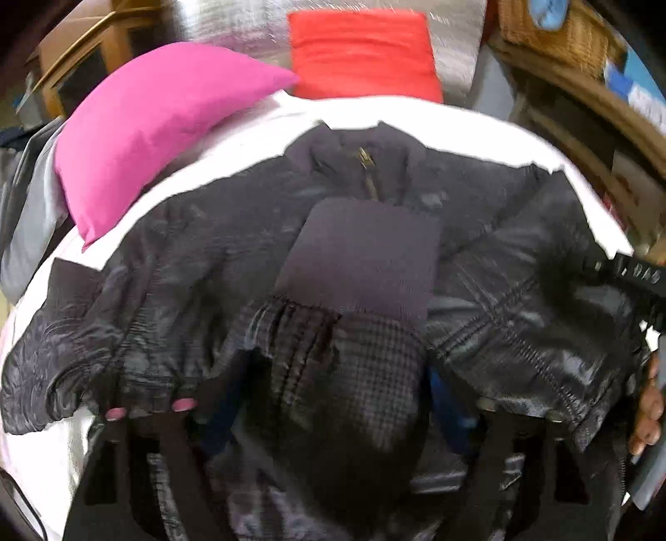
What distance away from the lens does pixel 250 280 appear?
0.599 feet

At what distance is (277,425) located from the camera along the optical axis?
0.310 feet

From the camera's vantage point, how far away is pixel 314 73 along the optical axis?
1.552ft

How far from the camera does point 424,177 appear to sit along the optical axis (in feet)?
0.804

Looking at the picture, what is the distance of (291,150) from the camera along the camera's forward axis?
0.279 metres

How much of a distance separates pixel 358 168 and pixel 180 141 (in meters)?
0.247

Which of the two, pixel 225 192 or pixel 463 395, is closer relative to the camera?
pixel 463 395

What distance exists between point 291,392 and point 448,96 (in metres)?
0.990

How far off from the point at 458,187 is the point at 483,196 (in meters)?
0.029

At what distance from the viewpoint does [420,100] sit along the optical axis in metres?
0.450

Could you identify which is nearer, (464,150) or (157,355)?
(157,355)

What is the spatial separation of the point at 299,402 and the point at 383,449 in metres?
0.040

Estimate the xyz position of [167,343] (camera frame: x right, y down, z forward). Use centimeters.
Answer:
(-11.2, 4.0, 14.5)

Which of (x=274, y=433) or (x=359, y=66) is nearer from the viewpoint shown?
(x=274, y=433)

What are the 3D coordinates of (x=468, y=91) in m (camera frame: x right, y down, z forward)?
(0.504, -0.717, 0.640)

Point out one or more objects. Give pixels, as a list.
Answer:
- red pillow (362, 54)
- black jacket (374, 258)

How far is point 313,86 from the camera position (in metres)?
0.482

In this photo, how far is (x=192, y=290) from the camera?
0.172m
